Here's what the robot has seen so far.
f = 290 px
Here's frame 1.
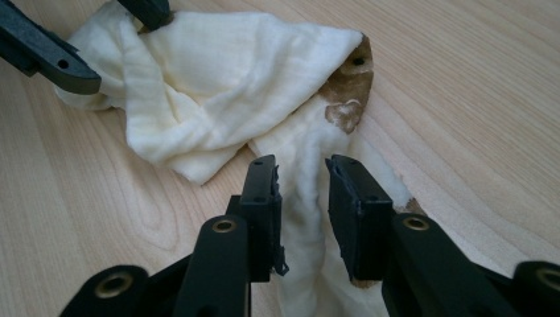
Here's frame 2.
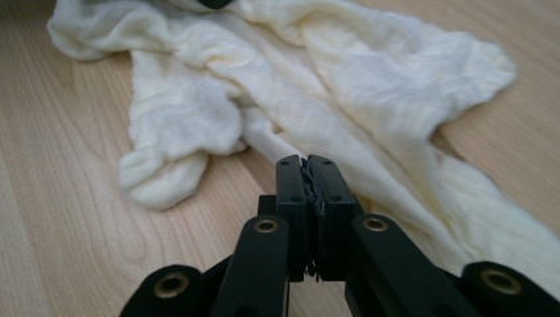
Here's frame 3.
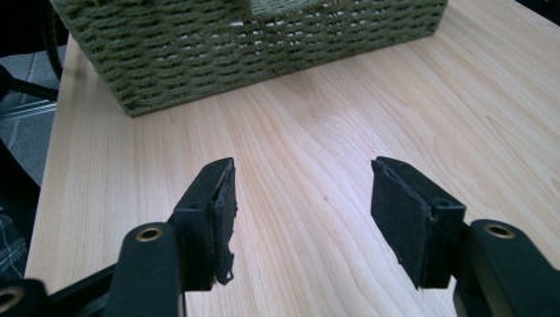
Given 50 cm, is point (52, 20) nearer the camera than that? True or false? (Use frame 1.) True
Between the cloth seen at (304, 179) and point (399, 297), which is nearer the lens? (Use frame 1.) Point (399, 297)
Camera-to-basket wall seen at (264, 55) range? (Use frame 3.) 29.8 cm
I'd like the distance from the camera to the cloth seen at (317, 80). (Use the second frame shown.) 15.5 cm
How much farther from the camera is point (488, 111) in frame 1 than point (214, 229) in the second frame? 2.8 cm
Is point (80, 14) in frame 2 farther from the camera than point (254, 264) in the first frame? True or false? True
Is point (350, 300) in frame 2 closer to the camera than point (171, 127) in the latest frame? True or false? True
